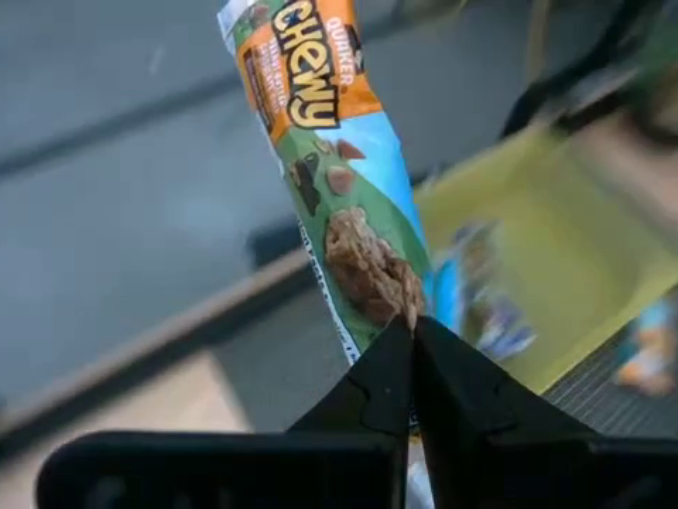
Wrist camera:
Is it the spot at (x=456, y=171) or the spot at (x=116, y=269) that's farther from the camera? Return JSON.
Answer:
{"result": "spot at (x=116, y=269)"}
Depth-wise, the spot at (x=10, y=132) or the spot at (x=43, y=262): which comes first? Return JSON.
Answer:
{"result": "spot at (x=43, y=262)"}
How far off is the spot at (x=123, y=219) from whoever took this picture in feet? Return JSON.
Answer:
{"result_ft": 4.6}
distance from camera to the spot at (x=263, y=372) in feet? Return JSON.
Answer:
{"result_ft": 1.2}
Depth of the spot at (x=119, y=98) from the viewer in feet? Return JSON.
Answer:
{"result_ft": 5.4}
